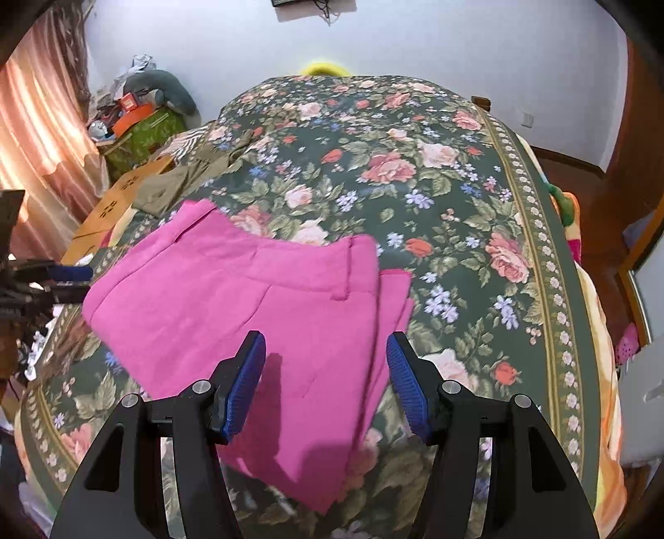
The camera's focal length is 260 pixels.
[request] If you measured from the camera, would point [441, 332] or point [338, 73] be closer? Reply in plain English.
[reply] Closer: point [441, 332]
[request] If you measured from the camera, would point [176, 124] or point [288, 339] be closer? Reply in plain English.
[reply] Closer: point [288, 339]
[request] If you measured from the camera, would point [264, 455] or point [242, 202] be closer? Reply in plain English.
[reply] Closer: point [264, 455]
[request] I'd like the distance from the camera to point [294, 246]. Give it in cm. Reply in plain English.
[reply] Roughly 19.5 cm.
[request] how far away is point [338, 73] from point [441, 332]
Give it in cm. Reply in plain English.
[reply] ~144.8 cm
